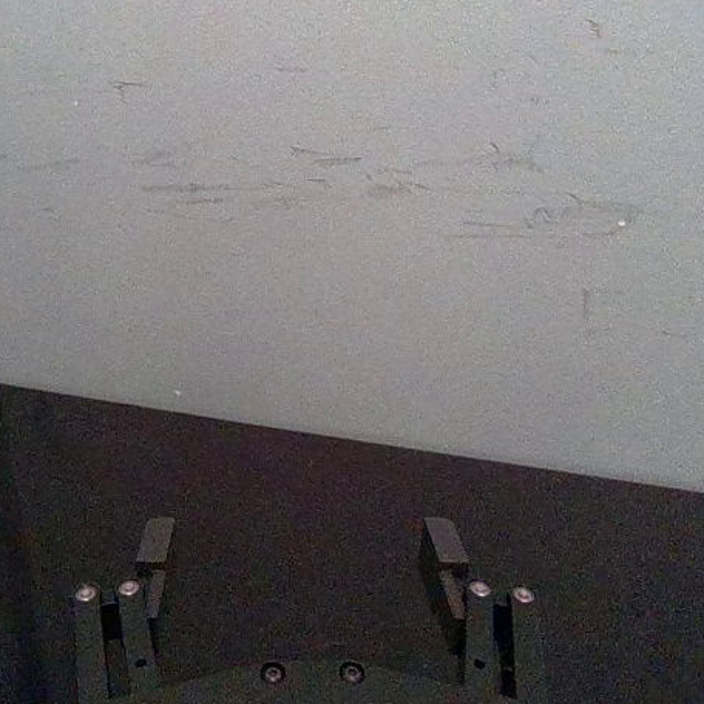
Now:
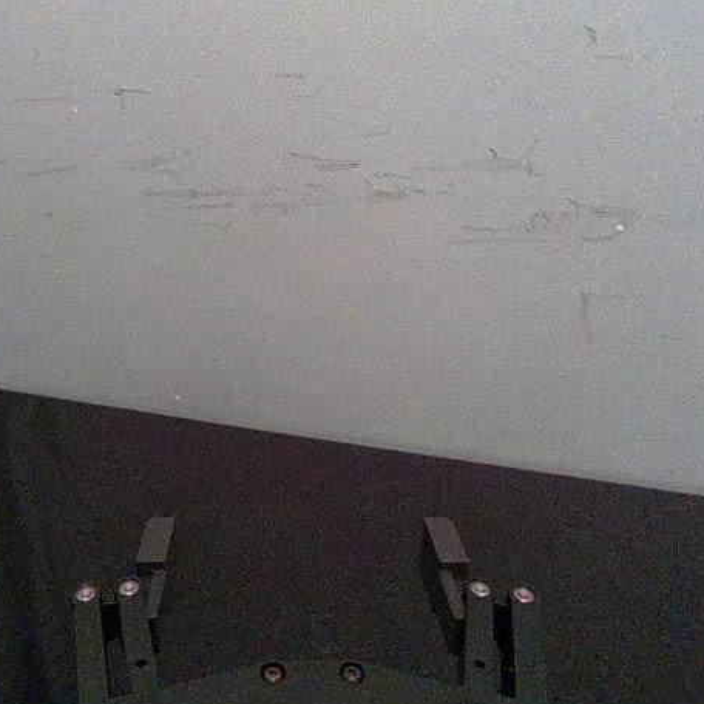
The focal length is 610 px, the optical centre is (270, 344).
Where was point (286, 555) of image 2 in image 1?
[285, 551]
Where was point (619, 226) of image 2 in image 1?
[621, 222]
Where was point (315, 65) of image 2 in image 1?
[316, 59]
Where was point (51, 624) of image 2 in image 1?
[50, 621]
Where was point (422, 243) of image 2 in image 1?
[423, 238]
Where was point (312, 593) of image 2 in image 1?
[312, 590]
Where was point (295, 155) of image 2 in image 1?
[296, 149]
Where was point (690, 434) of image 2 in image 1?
[691, 431]
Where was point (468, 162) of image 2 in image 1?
[470, 157]
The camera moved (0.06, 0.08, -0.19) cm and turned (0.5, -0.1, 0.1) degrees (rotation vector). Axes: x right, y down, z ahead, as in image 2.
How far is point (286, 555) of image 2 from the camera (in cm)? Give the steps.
In image 1: (285, 551)
Lens distortion: small
With the camera's turn undone = (285, 551) rotated by (-0.5, 0.1, -0.1) degrees = (286, 557)
Parallax in y = 557 - 555 = 2 px, too small to triangulate
Depth: about 32.4 cm
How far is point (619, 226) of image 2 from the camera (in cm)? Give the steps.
In image 1: (621, 222)
Lens distortion: small
With the camera's turn undone = (621, 222) rotated by (-0.5, 0.1, -0.1) degrees = (622, 227)
Parallax in x = 622 - 619 = 3 px, too small to triangulate
Depth: about 31.4 cm
